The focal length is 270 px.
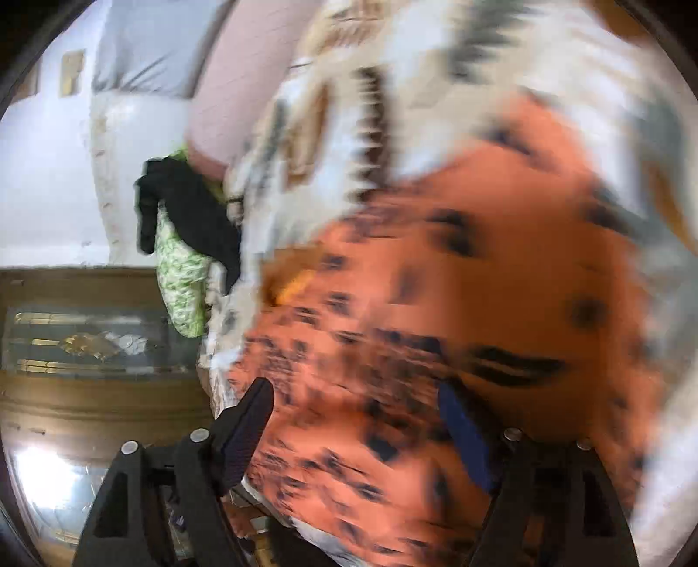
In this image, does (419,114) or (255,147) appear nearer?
(419,114)

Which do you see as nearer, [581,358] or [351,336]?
[581,358]

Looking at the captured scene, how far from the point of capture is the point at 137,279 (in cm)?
106.3

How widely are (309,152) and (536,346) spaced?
0.308 metres

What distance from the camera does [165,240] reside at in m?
0.585

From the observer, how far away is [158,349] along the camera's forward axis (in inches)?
42.27

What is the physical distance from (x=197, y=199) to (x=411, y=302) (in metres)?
0.613

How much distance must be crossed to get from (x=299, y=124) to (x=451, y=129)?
261 mm

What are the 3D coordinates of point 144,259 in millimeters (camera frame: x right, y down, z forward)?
(-1116, -254, 1099)

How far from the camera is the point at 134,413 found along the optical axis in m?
0.860

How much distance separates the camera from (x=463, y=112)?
12.0cm

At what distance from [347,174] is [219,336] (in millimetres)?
667

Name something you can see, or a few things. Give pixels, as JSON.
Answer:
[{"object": "wooden glass-fronted cabinet", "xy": [87, 349]}]

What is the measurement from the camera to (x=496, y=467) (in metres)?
0.061

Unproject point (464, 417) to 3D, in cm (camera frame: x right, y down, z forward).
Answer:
(4.0, 4.0, 8.7)

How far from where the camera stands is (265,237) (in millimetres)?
401

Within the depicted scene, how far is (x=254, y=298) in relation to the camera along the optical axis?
434mm

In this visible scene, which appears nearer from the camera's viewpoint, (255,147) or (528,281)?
(528,281)
